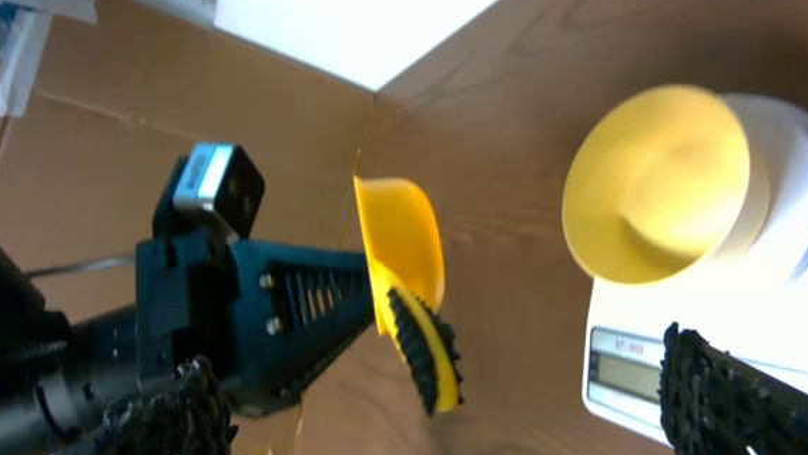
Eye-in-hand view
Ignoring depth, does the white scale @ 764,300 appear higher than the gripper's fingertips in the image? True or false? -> true
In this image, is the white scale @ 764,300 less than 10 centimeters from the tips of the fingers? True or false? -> false
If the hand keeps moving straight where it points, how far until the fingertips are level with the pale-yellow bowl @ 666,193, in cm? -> about 20.9 centimeters
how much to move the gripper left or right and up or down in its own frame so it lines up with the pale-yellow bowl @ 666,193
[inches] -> right: 6.1 inches; down: 1.4 inches
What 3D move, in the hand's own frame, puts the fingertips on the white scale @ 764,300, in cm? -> right: 18.1 centimeters; down: 6.8 centimeters; forward: 13.7 centimeters
